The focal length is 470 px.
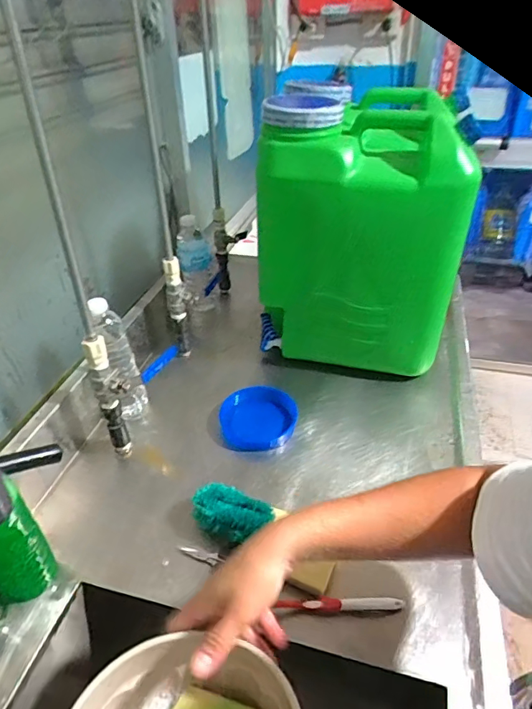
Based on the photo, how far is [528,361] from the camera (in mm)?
2279

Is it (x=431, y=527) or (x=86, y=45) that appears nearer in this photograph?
(x=431, y=527)

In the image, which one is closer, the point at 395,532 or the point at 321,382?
the point at 395,532

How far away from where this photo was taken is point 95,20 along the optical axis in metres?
0.891

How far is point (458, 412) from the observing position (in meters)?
0.781

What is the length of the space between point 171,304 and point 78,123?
0.730 metres

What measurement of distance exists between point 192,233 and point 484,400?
1621 millimetres

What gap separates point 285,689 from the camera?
36.6cm

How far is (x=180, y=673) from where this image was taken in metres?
0.420

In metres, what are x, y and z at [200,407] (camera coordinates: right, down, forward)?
(-0.119, 0.097, 0.860)

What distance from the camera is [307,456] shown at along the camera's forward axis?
2.360 feet

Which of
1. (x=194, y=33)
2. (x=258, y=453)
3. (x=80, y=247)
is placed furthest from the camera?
(x=194, y=33)

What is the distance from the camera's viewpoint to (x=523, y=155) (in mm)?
1651

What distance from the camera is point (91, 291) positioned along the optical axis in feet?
2.820

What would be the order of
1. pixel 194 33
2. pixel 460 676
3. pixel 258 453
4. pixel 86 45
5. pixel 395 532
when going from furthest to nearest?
1. pixel 194 33
2. pixel 86 45
3. pixel 258 453
4. pixel 460 676
5. pixel 395 532

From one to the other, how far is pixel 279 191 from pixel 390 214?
170mm

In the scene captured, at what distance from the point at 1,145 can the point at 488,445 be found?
182.4cm

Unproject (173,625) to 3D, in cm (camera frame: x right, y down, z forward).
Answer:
(-8.1, 23.8, 41.6)

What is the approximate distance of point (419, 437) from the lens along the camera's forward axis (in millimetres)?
749

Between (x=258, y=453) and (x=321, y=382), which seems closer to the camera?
(x=258, y=453)

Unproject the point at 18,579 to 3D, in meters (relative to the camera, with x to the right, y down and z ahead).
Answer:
(-0.275, 0.249, 0.526)

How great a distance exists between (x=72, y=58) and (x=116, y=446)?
858 millimetres

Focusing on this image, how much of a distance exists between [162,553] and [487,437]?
5.372ft
